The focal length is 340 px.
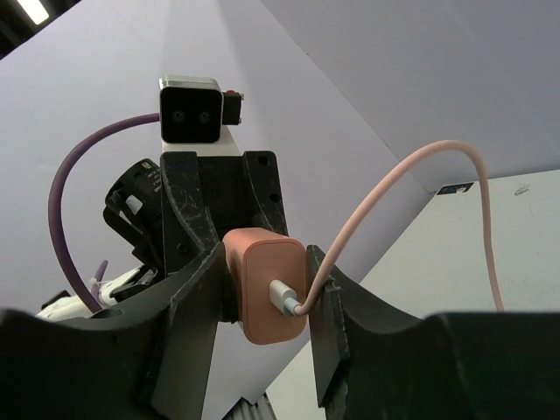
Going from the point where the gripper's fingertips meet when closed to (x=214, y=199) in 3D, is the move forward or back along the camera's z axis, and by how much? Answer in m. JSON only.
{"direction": "forward", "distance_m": 0.079}

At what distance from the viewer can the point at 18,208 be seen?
2.416ft

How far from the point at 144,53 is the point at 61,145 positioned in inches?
11.33

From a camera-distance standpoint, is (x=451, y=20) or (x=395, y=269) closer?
(x=451, y=20)

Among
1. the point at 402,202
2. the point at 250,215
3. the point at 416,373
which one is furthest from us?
the point at 402,202

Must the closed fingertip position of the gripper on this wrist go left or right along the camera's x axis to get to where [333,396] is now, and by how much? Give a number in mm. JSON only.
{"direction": "right", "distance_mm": 18}

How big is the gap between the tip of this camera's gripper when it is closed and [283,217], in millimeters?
57

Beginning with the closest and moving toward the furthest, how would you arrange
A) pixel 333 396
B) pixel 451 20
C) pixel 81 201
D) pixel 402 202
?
pixel 333 396 < pixel 451 20 < pixel 81 201 < pixel 402 202

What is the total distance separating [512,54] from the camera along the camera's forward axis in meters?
0.543

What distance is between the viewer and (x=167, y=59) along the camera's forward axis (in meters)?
0.822

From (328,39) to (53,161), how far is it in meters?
0.691

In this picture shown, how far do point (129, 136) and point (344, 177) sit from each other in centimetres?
54.4

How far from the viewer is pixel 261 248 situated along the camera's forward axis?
132 mm

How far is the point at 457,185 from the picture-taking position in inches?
34.35

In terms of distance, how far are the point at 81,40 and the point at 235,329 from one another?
76.9 centimetres

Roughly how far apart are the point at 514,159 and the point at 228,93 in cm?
68.5

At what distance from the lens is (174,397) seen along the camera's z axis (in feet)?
0.259

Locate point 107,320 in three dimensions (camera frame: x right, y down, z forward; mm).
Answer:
(-34, 21, 67)

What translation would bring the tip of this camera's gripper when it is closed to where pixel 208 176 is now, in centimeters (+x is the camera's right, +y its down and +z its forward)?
(-4.2, -4.3, 8.1)

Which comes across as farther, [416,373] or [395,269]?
[395,269]

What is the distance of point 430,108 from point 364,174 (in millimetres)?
248

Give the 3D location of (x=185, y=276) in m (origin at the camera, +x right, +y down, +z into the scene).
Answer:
(-0.029, 0.018, 0.104)

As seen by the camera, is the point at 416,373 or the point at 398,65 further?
the point at 398,65

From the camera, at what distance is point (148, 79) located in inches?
31.89

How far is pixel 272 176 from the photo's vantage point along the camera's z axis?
22.9 centimetres

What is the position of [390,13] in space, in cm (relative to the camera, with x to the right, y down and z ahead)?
(20.9, -38.2, 64.2)

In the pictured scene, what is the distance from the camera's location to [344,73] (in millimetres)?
859
